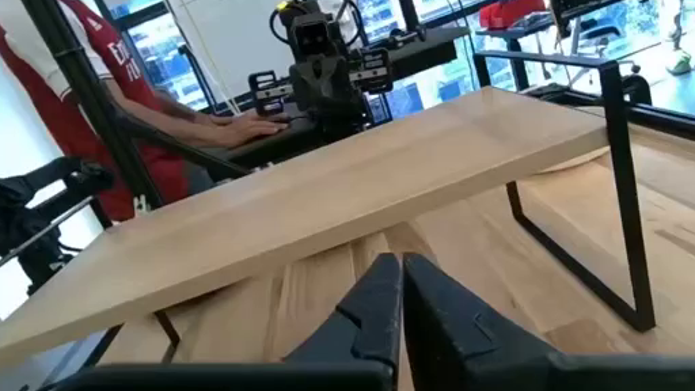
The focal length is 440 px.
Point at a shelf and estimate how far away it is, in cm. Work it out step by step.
Pixel: (364, 173)
Endpoints: (9, 316), (568, 108)
Span in pixels = √((568 − 9)² + (316 − 108)²) = 596 px
Actual span ≈ 40.0 cm
Depth = focal length × actual span ÷ span in pixels = 440 × 40.0 ÷ 596 = 29.5 cm
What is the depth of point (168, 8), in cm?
324.8
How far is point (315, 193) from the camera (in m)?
0.31
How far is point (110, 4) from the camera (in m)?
3.45
